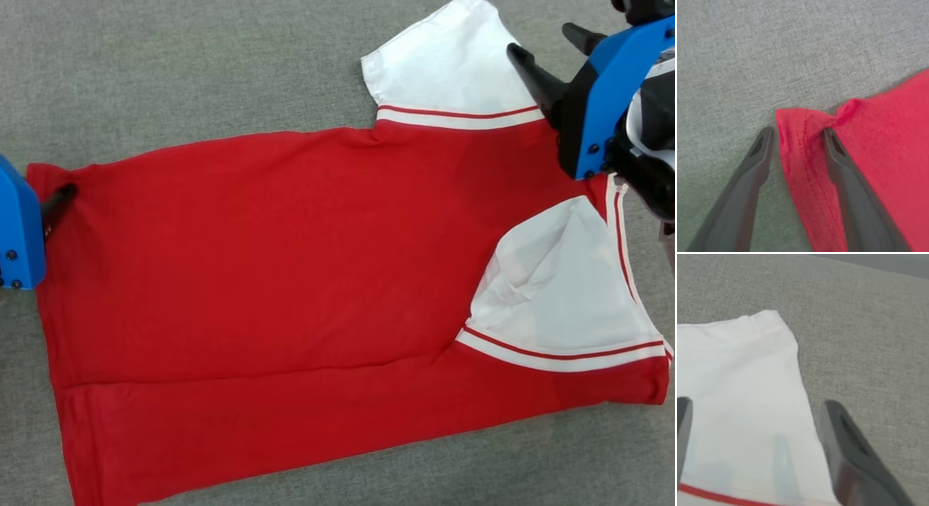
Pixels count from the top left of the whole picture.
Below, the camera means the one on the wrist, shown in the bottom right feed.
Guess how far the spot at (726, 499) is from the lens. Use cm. About 15.3 centimetres.
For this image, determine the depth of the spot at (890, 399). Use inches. About 7.7 inches.
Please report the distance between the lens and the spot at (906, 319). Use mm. About 231 millimetres.
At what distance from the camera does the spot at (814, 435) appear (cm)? About 17.5 centimetres.
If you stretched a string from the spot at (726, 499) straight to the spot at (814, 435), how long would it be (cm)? About 5.5 centimetres.
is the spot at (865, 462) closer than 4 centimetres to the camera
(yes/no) No.
